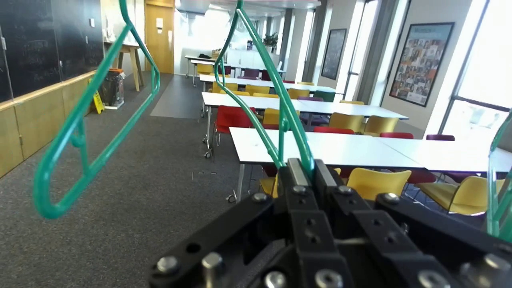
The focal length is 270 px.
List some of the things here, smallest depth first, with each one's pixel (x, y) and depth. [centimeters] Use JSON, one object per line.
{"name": "yellow chair", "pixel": [368, 183], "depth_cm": 192.2}
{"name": "yellow chair", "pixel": [470, 197], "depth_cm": 215.4}
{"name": "purple chair", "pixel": [458, 177], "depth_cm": 279.4}
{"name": "blackboard", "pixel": [27, 26], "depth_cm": 286.6}
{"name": "yellow chair", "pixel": [337, 120], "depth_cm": 342.4}
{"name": "yellow chair", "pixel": [375, 125], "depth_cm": 354.1}
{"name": "purple chair", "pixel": [317, 120], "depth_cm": 404.1}
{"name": "framed photo poster", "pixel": [421, 56], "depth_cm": 438.0}
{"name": "yellow chair", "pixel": [251, 89], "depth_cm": 468.7}
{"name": "yellow chair", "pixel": [294, 94], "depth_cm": 471.7}
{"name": "yellow wet floor sign", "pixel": [100, 107], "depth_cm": 475.2}
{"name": "green chair", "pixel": [327, 97], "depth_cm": 502.7}
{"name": "framed photo poster", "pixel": [331, 65], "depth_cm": 644.5}
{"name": "wooden door", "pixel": [159, 18], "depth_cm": 682.7}
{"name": "green potted plant", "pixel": [270, 41], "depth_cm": 701.5}

